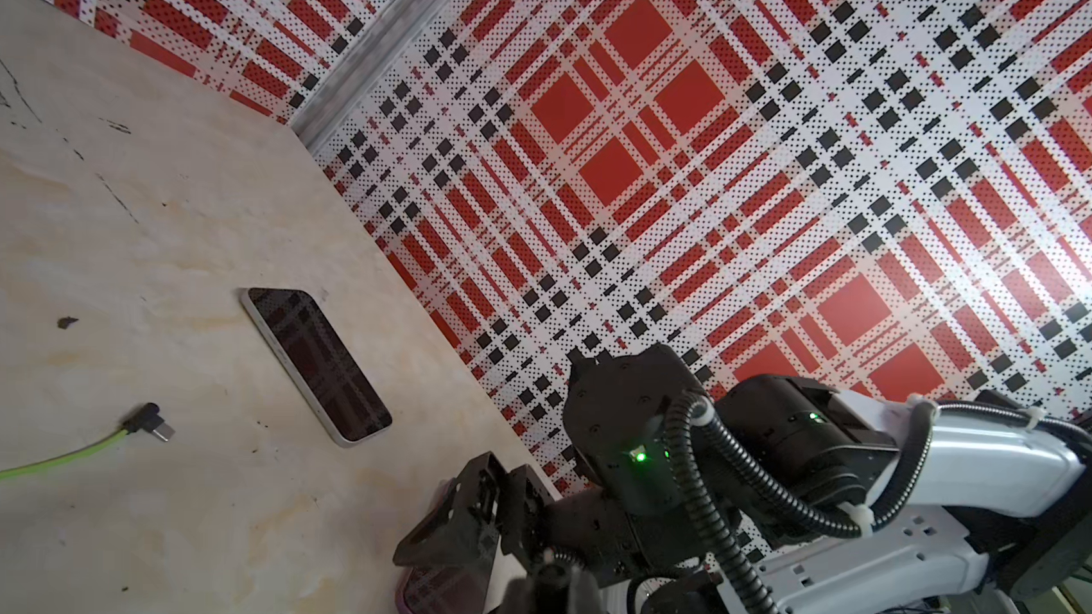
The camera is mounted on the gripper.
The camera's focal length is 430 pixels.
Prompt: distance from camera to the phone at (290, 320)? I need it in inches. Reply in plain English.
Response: The phone at (290, 320) appears at a camera distance of 14.7 inches.

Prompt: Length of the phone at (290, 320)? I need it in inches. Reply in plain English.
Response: Measured along its longest side, the phone at (290, 320) is about 5.9 inches.

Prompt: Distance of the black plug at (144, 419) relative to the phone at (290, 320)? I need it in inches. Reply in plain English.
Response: The distance from the phone at (290, 320) to the black plug at (144, 419) is 6.1 inches.

